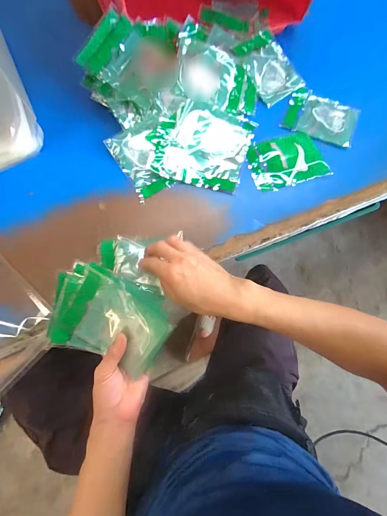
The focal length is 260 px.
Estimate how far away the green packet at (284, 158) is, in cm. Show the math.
Opposite edges: (250, 171), (320, 152)
Actual size ≈ 13.2 cm
Apparent size = √((320 − 250)² + (171 − 152)²) = 73 px
Depth = focal length × actual size / apparent size = 260 × 13.2 / 73 = 47.0 cm
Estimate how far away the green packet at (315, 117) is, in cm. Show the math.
Opposite edges: (288, 105), (354, 129)
Actual size ≈ 13.9 cm
Apparent size = √((354 − 288)² + (129 − 105)²) = 70 px
Depth = focal length × actual size / apparent size = 260 × 13.9 / 70 = 51.6 cm
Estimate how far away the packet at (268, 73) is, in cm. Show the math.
Opposite edges: (250, 37), (285, 97)
Actual size ≈ 14.1 cm
Apparent size = √((285 − 250)² + (97 − 37)²) = 69 px
Depth = focal length × actual size / apparent size = 260 × 14.1 / 69 = 53.1 cm
